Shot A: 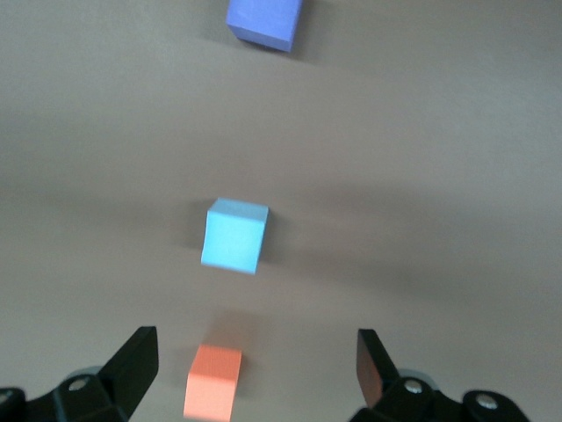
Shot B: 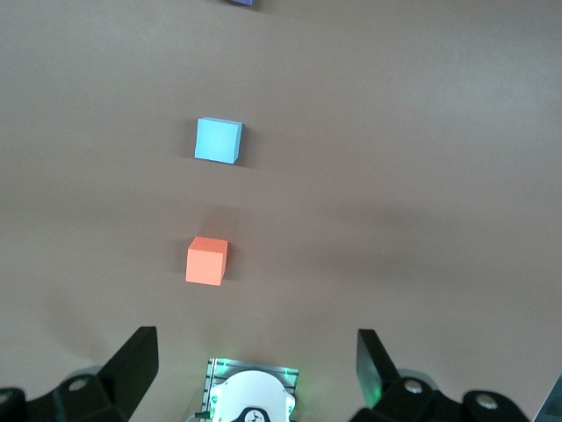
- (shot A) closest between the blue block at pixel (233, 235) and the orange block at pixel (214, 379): The blue block.
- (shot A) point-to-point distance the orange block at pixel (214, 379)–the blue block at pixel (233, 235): 19.6 cm.
